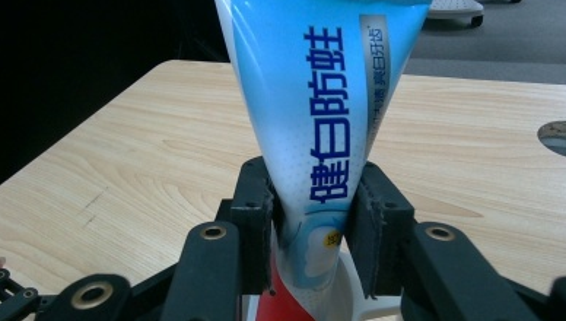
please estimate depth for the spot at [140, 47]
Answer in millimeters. 1401 mm
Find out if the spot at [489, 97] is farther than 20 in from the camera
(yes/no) no
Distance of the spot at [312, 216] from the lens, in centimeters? 8.3 cm
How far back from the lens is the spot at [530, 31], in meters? 1.512 m
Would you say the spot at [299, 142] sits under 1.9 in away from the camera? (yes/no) no
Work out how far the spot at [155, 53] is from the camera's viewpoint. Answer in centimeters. 146.7 cm
